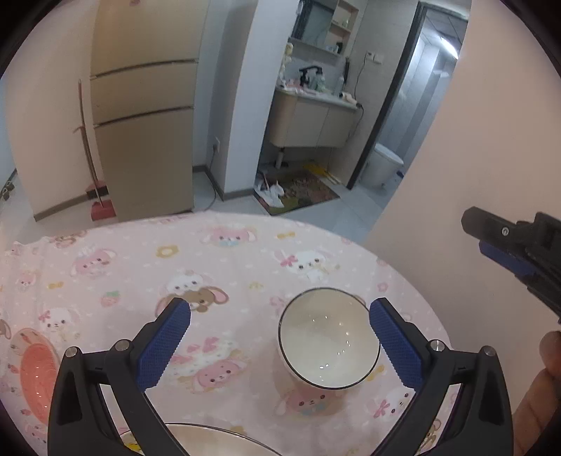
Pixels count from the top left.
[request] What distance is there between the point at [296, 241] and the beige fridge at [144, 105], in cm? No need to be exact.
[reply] 95 cm.
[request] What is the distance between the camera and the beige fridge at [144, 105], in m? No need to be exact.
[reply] 0.70 m.
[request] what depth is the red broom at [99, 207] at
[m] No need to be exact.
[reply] 1.08 m.
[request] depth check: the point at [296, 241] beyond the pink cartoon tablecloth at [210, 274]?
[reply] Yes.
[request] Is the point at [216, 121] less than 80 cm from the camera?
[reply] No.
